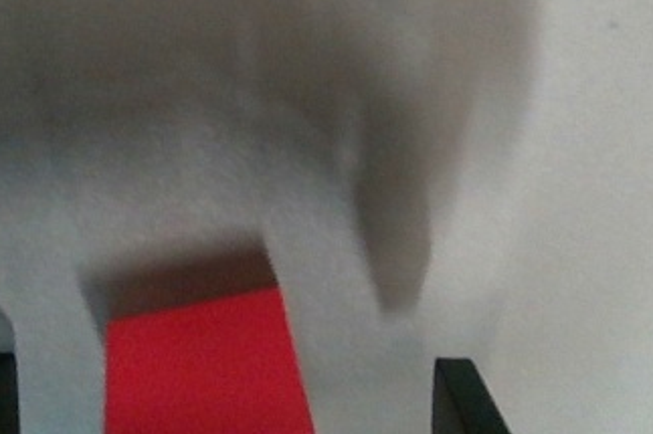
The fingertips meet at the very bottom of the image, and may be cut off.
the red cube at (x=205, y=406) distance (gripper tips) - 0.04m.
